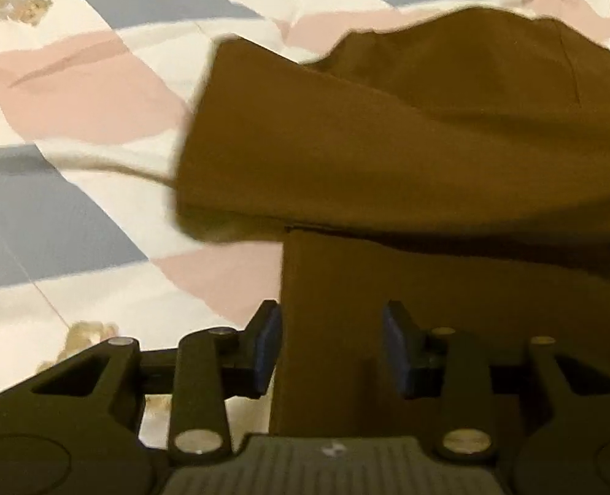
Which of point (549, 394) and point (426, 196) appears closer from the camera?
point (549, 394)

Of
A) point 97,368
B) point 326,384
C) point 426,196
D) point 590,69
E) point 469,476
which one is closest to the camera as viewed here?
point 469,476

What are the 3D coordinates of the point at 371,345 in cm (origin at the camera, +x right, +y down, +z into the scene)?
(2.9, 4.4, 20.0)

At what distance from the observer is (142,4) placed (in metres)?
0.347

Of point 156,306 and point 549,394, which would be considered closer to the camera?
point 549,394

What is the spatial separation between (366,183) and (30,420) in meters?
0.209

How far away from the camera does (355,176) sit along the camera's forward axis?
247mm

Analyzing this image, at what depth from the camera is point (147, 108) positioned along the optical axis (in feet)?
0.953

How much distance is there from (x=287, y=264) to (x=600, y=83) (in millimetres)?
325

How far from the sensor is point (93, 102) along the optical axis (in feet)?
0.944

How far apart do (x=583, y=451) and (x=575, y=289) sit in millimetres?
180

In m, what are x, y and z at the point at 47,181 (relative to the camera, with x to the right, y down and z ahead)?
(-0.159, -0.037, 0.247)

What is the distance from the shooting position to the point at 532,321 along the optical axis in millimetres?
197

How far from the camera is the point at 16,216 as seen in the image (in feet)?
0.756

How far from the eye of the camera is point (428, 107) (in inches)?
11.65

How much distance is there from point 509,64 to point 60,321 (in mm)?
358

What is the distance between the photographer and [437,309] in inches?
8.08
